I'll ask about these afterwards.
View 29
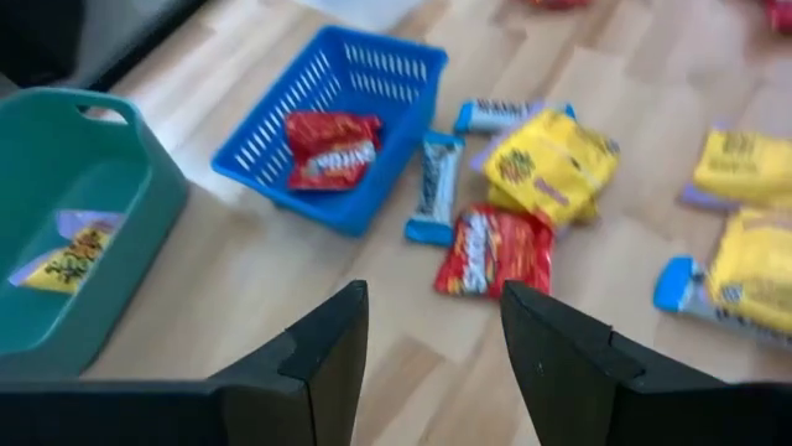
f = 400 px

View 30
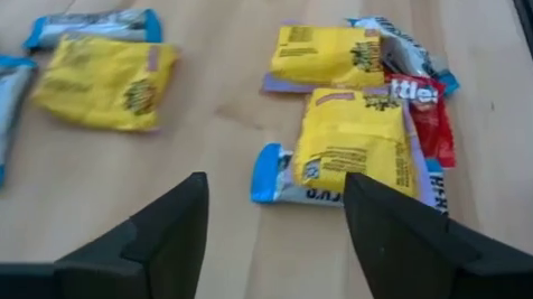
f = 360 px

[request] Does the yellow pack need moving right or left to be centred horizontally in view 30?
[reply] right
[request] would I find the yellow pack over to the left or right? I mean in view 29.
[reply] right
